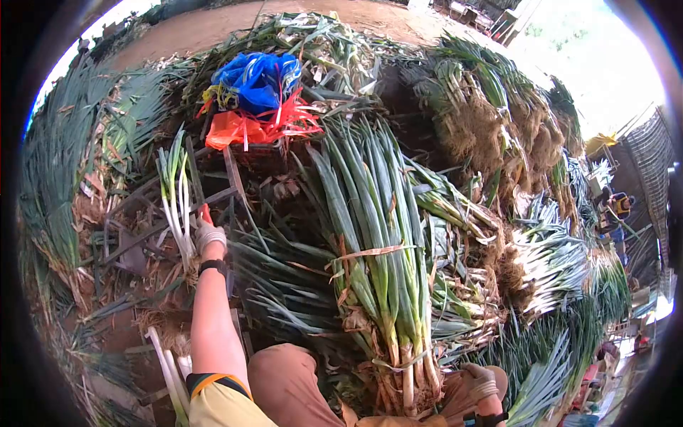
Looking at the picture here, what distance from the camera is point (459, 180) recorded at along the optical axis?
3.405ft

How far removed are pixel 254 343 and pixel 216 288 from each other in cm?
53.3

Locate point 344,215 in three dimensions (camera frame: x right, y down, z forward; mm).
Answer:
(-14, -12, 600)

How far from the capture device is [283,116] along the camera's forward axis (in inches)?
27.33

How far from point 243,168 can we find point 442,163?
1018 millimetres

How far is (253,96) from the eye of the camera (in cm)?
65.9

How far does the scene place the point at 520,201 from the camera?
1247 millimetres

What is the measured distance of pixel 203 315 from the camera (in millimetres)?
246

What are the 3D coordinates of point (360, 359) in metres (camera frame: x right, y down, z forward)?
(0.033, 0.426, 0.571)

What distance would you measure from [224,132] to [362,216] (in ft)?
1.898

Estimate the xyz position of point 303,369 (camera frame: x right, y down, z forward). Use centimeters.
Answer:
(-9.1, 29.9, 35.8)

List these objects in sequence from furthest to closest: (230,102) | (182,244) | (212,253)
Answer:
(230,102) > (182,244) > (212,253)

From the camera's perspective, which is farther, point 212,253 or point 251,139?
point 251,139

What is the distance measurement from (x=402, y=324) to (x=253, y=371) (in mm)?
372

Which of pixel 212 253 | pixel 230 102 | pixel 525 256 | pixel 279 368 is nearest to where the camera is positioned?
pixel 279 368

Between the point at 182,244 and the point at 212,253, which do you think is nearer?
the point at 212,253

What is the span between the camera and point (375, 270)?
21.78 inches

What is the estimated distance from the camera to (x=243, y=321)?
0.723m

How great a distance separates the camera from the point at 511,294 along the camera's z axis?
2.971ft

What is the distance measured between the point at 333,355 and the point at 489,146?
3.922 ft

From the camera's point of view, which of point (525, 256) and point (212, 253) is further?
point (525, 256)

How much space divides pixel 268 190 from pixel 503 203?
1.332m

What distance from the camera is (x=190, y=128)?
1013 millimetres
